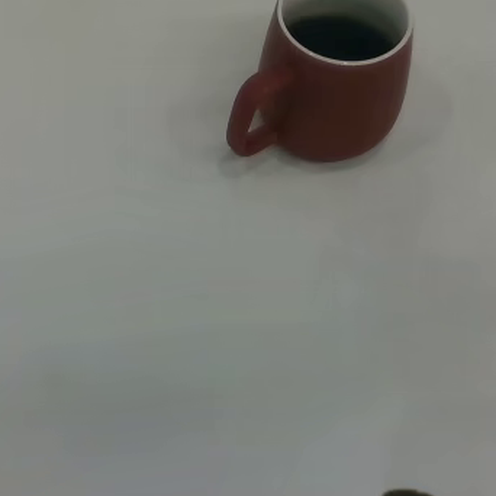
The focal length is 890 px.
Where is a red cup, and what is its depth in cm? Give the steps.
Location: (337, 81)
Edges: (258, 69), (407, 81)
Apparent span = √((407 - 258)² + (81 - 69)²) = 149 px
Real span ≈ 9.2 cm
Depth = focal length × real span / apparent span = 890 × 9.2 / 149 = 55.0 cm
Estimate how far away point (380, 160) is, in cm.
58.7
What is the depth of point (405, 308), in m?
0.537
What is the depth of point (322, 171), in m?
0.582
